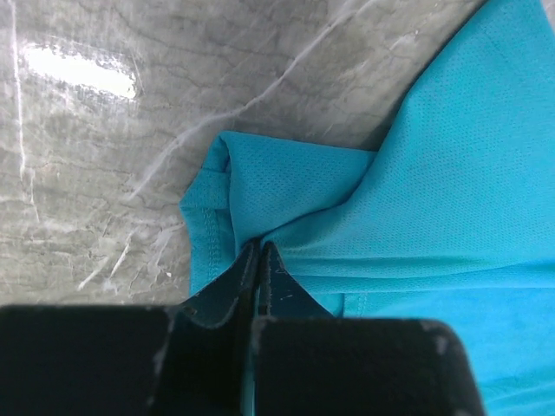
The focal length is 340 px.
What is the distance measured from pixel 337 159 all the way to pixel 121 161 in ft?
0.255

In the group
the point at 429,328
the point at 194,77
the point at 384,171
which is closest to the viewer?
the point at 429,328

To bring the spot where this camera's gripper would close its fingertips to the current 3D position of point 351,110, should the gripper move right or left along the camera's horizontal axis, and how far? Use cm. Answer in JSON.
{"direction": "right", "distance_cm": 3.3}

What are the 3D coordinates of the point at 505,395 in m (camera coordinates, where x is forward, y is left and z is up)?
(0.341, -0.232, -0.188)

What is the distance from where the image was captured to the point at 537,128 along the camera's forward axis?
0.448 feet

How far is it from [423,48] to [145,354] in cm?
12.4

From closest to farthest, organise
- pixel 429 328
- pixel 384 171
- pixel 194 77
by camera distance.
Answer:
pixel 429 328
pixel 194 77
pixel 384 171

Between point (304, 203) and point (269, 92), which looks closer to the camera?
point (269, 92)

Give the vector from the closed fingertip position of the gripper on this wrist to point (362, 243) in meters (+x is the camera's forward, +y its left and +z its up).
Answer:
(0.003, -0.045, 0.003)

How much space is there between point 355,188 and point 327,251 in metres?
0.032

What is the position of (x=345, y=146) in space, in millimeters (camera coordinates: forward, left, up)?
(132, -27, 25)

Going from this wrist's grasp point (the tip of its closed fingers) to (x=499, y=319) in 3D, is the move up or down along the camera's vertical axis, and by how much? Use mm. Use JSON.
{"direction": "down", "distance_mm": 64}

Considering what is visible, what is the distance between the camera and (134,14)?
0.092 m

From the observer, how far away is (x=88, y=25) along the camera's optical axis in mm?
92

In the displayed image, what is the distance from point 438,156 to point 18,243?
16.8cm

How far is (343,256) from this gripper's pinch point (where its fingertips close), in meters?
0.038

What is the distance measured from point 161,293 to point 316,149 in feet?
0.327

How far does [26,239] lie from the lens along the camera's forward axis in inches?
5.07

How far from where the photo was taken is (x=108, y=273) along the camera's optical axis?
0.483ft

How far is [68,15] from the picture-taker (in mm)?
90

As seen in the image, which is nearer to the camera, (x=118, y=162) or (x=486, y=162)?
(x=118, y=162)

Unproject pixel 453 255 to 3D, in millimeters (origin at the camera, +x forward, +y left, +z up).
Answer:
(169, -89, -23)

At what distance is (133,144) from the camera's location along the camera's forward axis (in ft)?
0.376

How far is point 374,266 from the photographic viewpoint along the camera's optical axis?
164 millimetres

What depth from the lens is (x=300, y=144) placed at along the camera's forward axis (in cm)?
12.2

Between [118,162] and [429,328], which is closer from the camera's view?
[429,328]

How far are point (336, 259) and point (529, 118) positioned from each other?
3.81 inches
